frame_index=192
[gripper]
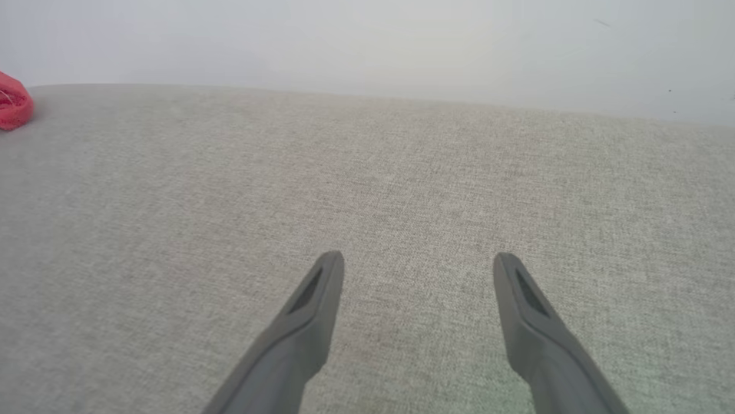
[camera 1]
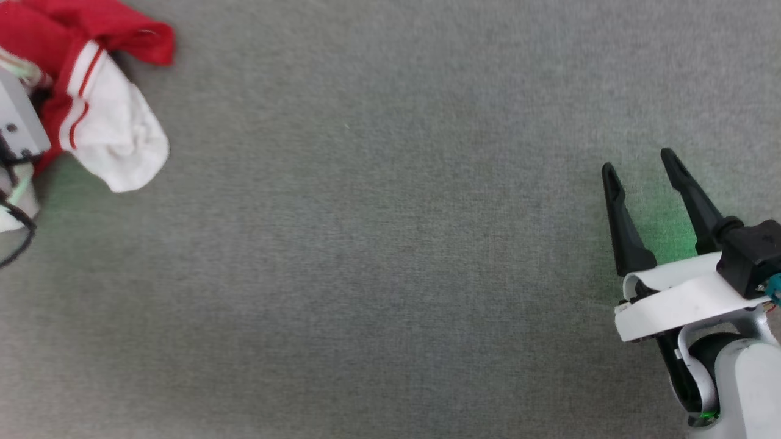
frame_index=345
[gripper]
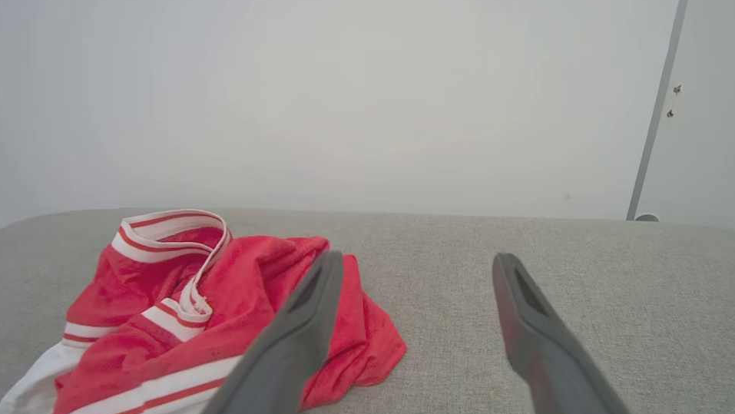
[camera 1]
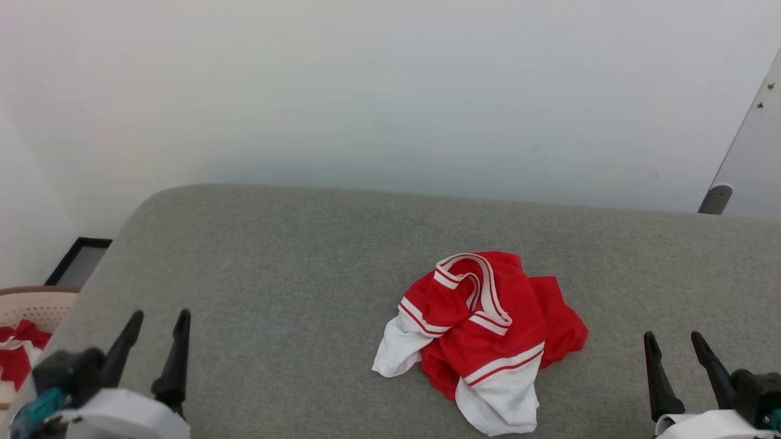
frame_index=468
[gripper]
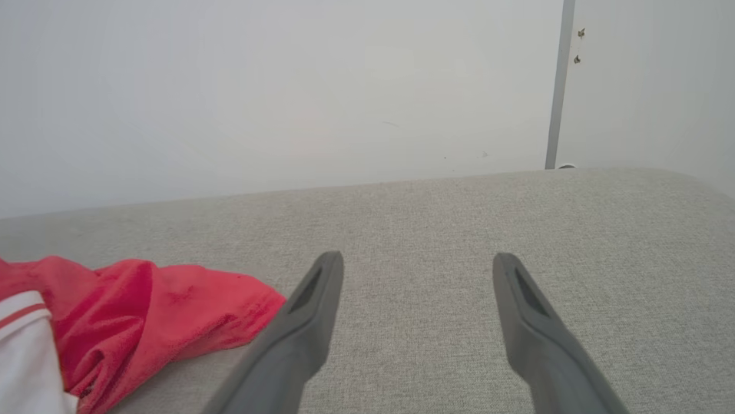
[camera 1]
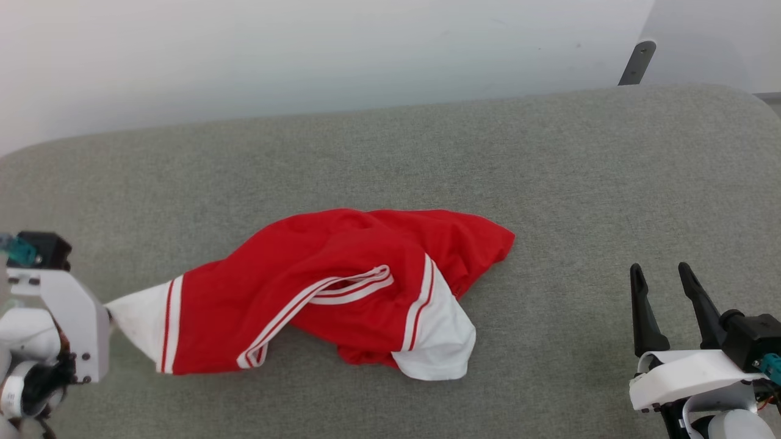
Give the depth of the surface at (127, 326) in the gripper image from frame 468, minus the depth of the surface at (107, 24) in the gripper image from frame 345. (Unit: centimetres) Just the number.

-39.6

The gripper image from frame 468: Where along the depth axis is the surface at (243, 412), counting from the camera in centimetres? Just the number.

6.7

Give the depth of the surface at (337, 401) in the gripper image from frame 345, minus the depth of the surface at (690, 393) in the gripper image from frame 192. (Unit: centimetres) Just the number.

14.7

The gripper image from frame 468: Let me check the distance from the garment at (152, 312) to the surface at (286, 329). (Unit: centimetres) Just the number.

17.5

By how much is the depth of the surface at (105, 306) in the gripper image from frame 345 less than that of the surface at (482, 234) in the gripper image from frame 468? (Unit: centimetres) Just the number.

4.2

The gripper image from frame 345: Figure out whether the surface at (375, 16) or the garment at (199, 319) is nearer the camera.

garment at (199, 319)

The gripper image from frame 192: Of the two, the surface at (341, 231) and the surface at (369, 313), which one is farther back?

surface at (341, 231)

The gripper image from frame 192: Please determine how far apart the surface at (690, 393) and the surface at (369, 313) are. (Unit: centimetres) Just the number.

10.5

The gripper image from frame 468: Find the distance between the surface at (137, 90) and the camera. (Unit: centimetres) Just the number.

57.0

